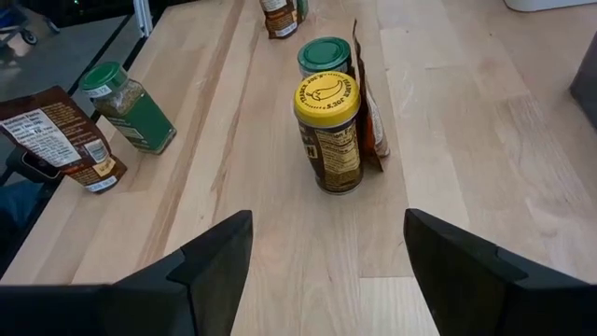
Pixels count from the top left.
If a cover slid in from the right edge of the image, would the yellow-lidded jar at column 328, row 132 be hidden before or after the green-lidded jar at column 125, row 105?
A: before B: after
A
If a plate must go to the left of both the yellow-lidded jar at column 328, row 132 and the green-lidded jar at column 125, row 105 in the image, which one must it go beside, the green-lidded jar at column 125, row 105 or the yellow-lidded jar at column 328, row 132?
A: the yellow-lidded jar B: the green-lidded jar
B
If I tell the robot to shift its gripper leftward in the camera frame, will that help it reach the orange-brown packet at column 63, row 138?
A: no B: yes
B
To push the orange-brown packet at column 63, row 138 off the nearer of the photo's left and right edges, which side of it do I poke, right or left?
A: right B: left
A
